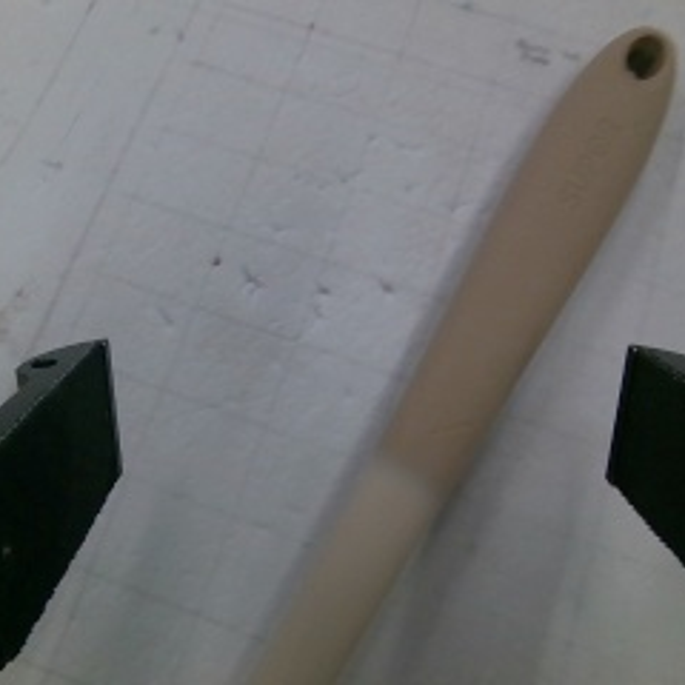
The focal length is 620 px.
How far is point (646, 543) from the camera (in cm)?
12.7
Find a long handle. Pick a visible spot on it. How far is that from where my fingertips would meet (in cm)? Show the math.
Where the fingertips would meet: at (355, 383), depth ≈ 11.4 cm
Long handle: at (589, 149), depth ≈ 13.3 cm
Ahead = object depth - fingertip depth = 13.3 - 11.4 = 1.9 cm
Right of the fingertips ≈ 5.2 cm
Down from the fingertips ≈ -4.9 cm
Straight-line distance = sqrt(ahead^2 + right^2 + down^2) = sqrt(1.9^2 + 5.2^2 + (-4.9)^2) = 7.4 cm
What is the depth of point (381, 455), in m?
0.125
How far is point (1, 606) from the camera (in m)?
0.066
